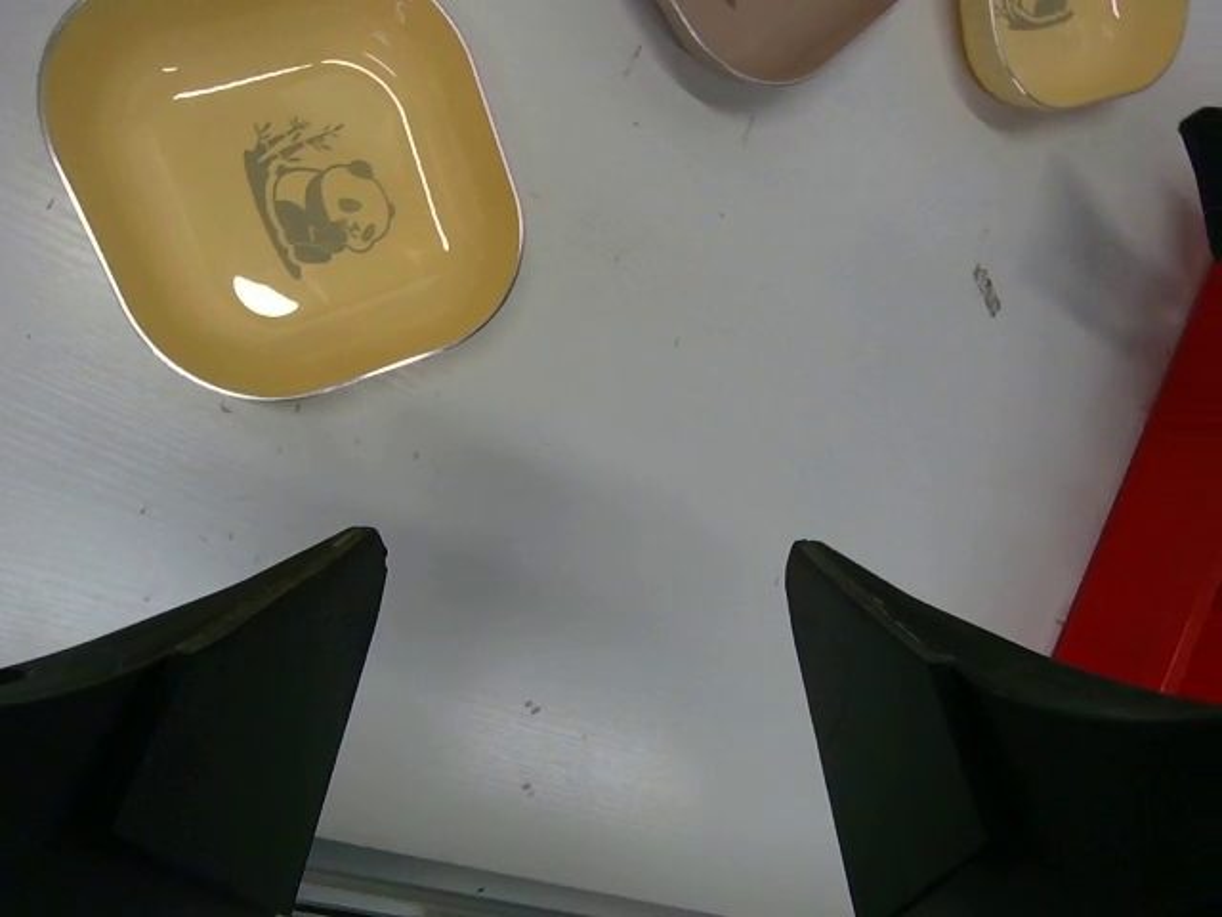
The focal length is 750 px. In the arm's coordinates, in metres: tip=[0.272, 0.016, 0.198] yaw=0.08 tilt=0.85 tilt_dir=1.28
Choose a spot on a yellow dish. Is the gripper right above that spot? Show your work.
Yellow dish: at (287, 176)
Going straight down, the gripper lands at: (435, 458)
Error right in the image: about -0.055 m
Error up in the image: about 0.112 m
Image right, in the arm's axes = (cos(yaw), sin(yaw)) = (cos(0.08), sin(0.08)) = (0.997, 0.080)
Image up, in the arm's axes = (-sin(yaw), cos(yaw)) = (-0.080, 0.997)
Move = error right * image right + error up * image up = -0.055 * (0.997, 0.080) + 0.112 * (-0.080, 0.997) = (-0.064, 0.107) m
New position = tip + move = (0.272, 0.016) + (-0.064, 0.107) = (0.208, 0.123) m
Distance to move = sqrt((-0.064)^2 + 0.107^2) = 0.125 m
Lined up (within 0.02 m)? 0.125 >= 0.02, so no
